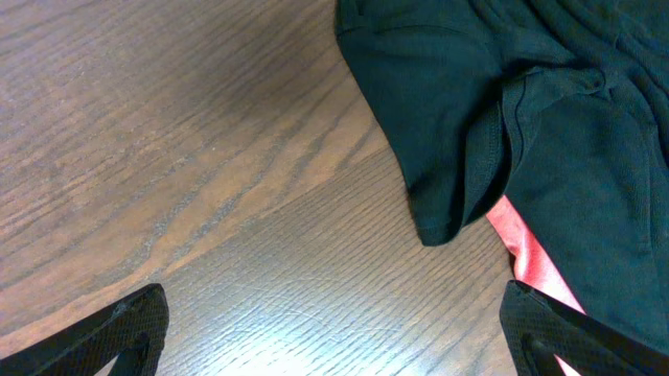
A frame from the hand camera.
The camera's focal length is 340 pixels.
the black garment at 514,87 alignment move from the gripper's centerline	Right by 127 mm, up by 37 mm.
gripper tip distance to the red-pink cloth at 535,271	219 mm.
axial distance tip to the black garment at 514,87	173 mm.
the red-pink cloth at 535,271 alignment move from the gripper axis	Right by 151 mm, down by 90 mm.
